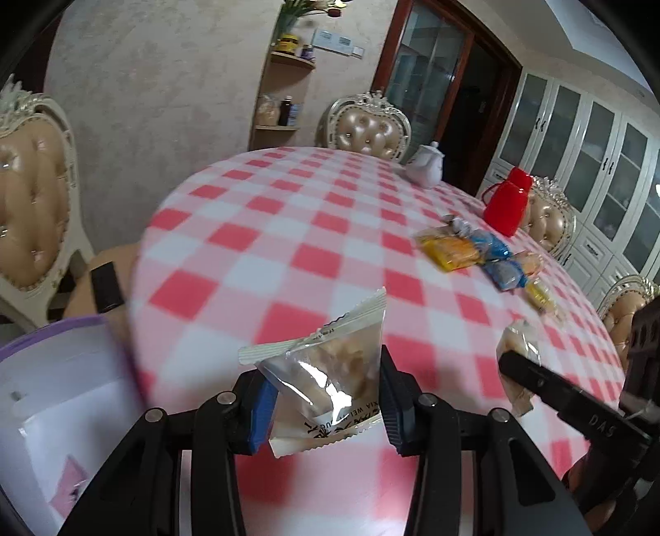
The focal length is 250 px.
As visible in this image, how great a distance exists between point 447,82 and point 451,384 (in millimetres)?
2076

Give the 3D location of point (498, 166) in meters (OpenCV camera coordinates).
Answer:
(1.521, -1.034, 1.665)

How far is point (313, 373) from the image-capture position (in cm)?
9.7

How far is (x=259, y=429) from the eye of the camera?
0.241ft

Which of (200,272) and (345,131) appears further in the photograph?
(345,131)

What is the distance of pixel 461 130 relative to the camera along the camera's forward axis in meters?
1.835

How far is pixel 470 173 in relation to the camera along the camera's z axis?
193.0 cm

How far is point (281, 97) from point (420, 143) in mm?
1157

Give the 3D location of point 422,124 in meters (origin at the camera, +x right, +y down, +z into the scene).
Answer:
(0.717, -1.175, 1.502)

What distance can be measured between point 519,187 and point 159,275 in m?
0.878

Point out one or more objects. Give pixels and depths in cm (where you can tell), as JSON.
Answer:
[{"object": "red jug", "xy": [507, 202], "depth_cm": 60.2}, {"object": "clear nut snack packet", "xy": [330, 371]}, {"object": "corner shelf", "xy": [285, 95], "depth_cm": 100.0}, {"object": "white teapot", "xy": [427, 167], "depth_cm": 67.8}, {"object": "yellow packet", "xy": [450, 252], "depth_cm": 34.2}]

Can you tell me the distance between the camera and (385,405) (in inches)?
3.45

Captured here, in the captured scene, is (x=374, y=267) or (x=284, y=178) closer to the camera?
(x=374, y=267)

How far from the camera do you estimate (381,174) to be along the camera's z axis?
28.18 inches

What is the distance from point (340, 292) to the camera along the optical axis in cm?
25.7

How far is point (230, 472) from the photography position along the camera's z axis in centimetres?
4.7

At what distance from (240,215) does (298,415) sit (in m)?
0.293

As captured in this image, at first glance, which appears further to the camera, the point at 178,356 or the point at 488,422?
the point at 178,356
